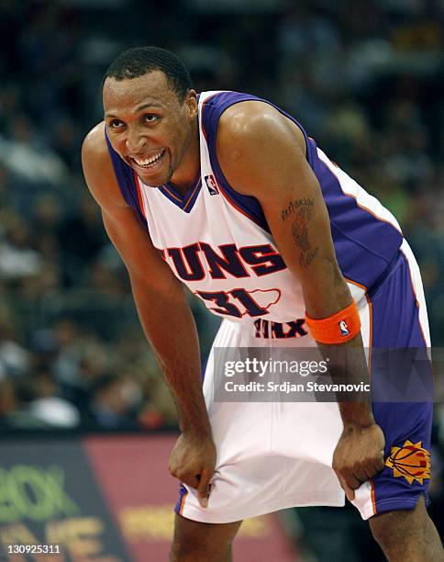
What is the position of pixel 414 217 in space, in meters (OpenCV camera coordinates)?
(1.97, -0.65, 21.27)

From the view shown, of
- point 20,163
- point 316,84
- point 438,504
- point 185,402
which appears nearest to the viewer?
point 185,402

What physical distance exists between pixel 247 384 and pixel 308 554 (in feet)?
15.6

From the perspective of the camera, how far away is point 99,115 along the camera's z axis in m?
21.6

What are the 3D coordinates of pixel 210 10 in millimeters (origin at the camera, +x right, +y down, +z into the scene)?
(-144, -3393, 26047)

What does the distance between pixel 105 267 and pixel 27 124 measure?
336 centimetres

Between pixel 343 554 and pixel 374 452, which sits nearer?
pixel 374 452

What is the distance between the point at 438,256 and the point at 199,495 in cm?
1220

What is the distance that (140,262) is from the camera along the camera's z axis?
25.7 ft

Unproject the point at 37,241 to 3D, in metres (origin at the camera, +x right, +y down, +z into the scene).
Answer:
(-1.64, -0.35, 18.41)

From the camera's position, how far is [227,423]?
26.0 feet

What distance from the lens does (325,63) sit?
24500 millimetres

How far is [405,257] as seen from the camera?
301 inches

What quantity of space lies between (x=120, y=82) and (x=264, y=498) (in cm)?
192

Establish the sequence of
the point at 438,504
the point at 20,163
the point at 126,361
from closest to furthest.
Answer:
the point at 438,504 → the point at 126,361 → the point at 20,163

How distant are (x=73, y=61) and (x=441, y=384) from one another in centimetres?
1198

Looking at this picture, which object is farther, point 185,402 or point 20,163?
point 20,163

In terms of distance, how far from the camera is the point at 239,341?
26.1 feet

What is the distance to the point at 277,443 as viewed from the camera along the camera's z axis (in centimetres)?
755

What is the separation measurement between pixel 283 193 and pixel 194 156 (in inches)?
19.2

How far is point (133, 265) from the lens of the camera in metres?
7.89

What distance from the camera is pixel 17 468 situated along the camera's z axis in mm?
12141

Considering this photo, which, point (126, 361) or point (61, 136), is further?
point (61, 136)
